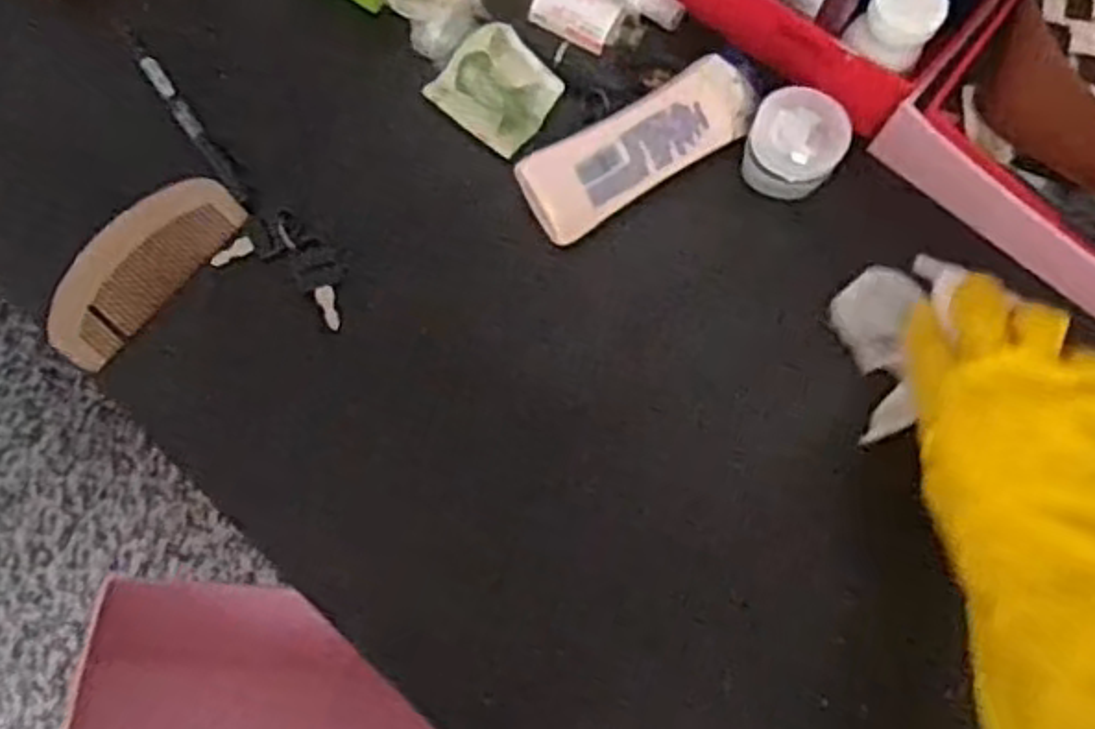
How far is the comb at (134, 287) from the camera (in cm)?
56.0
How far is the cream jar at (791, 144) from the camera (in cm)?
55.4
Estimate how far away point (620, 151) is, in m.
0.545
